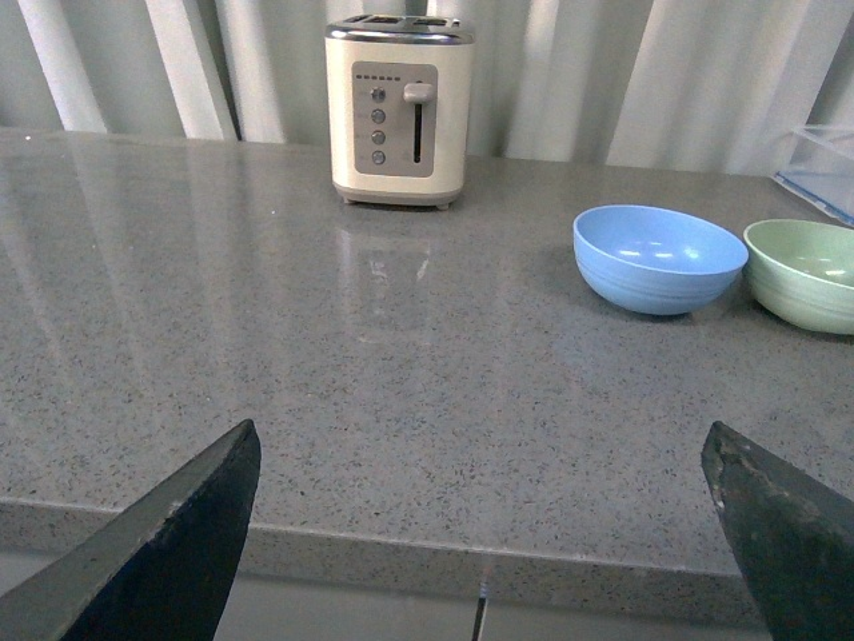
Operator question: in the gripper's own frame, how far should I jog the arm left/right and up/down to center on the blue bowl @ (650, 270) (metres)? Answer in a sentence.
To center the blue bowl @ (650, 270) on the tool axis, the gripper moves 0.150 meters right and 0.083 meters down.
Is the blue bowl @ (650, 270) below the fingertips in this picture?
No.
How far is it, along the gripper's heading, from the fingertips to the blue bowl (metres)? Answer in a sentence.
To be level with the blue bowl, the gripper must still advance 0.267 meters.
